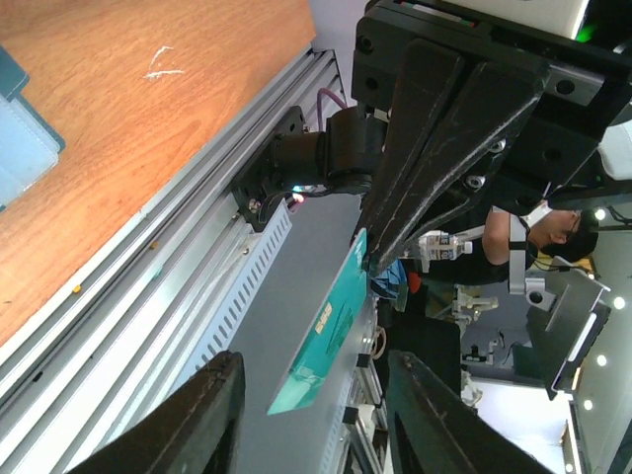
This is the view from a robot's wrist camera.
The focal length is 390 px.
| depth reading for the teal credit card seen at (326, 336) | 11 cm |
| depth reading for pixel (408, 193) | 12 cm |
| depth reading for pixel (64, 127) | 24 cm |
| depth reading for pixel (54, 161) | 21 cm |
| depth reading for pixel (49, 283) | 23 cm |
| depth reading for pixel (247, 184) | 41 cm |
